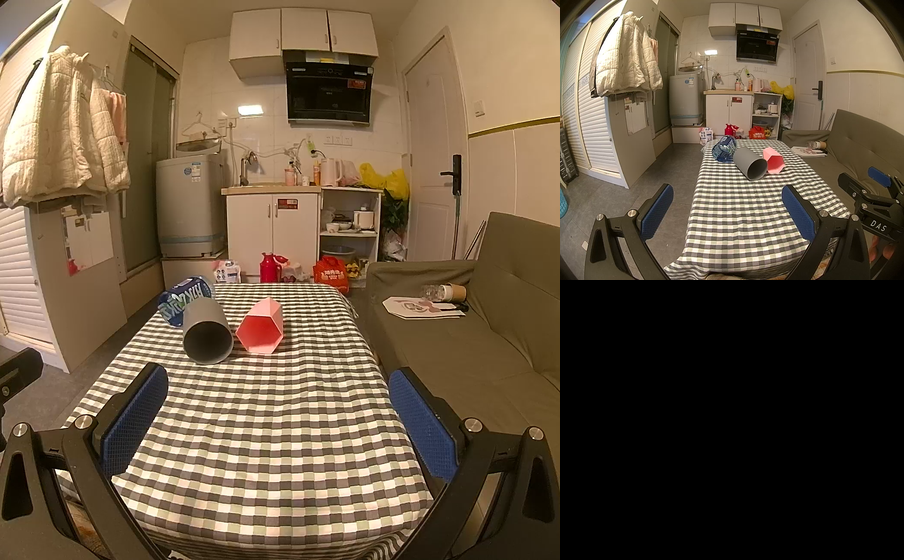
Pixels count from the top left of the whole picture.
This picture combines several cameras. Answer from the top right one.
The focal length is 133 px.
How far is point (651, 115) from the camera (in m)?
1.399
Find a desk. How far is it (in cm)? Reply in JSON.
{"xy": [745, 215], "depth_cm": 25.0}
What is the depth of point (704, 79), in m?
2.078
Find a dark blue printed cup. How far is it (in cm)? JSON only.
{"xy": [723, 149], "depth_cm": 44.9}
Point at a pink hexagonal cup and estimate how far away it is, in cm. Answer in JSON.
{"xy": [773, 160], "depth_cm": 39.8}
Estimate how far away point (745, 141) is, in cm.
66.1
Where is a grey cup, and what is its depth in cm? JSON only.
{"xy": [749, 162], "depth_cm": 34.2}
